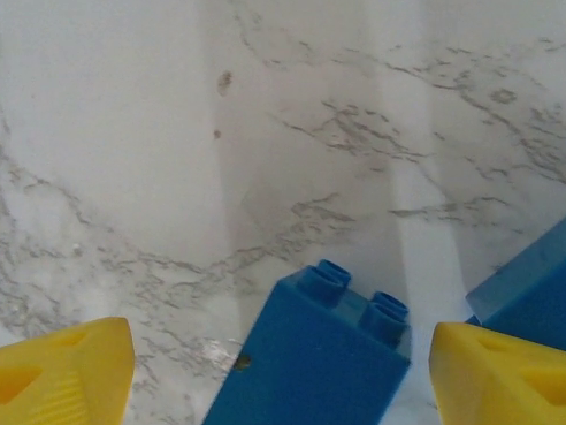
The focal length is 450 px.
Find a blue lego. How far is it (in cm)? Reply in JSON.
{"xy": [303, 362], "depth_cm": 8.8}
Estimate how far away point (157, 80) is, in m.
0.15
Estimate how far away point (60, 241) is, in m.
0.15
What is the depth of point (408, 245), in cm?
12.0
